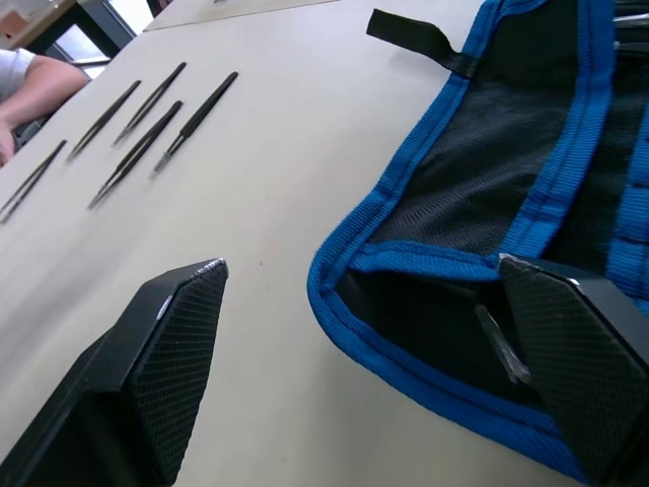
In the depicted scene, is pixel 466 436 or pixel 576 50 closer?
pixel 466 436

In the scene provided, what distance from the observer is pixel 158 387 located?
0.209 ft

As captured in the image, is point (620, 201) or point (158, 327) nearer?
point (158, 327)

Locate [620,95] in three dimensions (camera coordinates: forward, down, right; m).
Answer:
(0.138, -0.051, 0.104)

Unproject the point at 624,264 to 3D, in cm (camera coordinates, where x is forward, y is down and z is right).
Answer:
(10.4, 0.6, 8.0)

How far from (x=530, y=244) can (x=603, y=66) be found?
8.3cm

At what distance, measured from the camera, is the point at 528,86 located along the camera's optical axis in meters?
0.164

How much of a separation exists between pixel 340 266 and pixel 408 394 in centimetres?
4.9

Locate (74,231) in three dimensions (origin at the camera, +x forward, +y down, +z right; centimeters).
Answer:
(30.9, -0.7, -19.7)

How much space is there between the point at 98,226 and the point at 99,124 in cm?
19.5

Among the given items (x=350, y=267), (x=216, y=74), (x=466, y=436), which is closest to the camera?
(x=466, y=436)

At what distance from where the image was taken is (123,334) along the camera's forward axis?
64 millimetres

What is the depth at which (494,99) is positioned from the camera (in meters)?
0.170

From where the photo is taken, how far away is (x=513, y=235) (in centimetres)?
12.2

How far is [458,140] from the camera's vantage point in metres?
0.163

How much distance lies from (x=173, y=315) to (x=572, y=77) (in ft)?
0.545

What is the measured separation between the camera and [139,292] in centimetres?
7.5

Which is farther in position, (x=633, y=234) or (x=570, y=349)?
(x=633, y=234)

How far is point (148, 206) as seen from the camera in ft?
0.921

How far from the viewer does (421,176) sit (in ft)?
0.525

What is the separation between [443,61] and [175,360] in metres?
0.193

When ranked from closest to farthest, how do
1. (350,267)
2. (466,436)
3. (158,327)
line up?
1. (158,327)
2. (466,436)
3. (350,267)

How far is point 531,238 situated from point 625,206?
27mm
